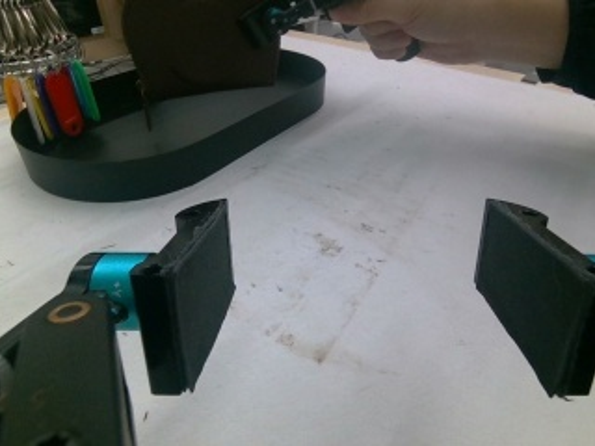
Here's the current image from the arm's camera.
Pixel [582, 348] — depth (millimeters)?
Maybe 71 mm.

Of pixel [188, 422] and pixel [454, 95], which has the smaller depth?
Pixel [188, 422], it seems.

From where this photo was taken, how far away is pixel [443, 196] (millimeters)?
It's about 282 mm away.

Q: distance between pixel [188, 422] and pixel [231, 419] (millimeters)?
About 16 mm, straight-line.

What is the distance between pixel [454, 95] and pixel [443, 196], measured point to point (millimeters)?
I'd say 223 mm.

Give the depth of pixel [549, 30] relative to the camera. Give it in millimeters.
I'd say 291 mm.

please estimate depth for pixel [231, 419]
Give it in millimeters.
Somewhere near 153 mm.

